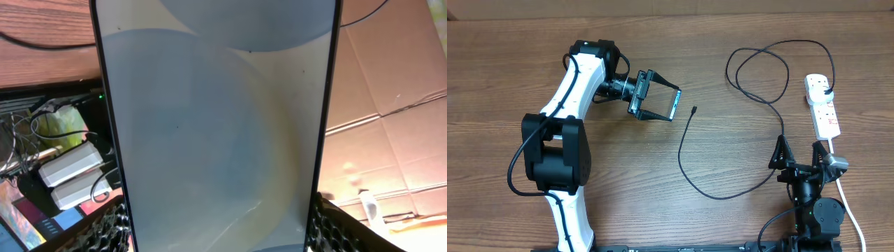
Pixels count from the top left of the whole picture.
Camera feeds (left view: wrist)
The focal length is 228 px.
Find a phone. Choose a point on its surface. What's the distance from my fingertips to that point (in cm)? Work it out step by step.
Where the fingertips would meet: at (221, 206), depth: about 9.5 cm
Phone: at (217, 126), depth: about 7.8 cm
Ahead = object depth - fingertip depth = 7.8 - 9.5 = -1.7 cm
Right of the fingertips: about -0.1 cm
Down from the fingertips: about -3.4 cm
Straight-line distance = sqrt(ahead^2 + right^2 + down^2) = sqrt((-1.7)^2 + (-0.1)^2 + (-3.4)^2) = 3.8 cm
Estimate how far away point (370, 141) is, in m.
0.813
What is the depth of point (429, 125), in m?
0.746
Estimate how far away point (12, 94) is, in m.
0.331
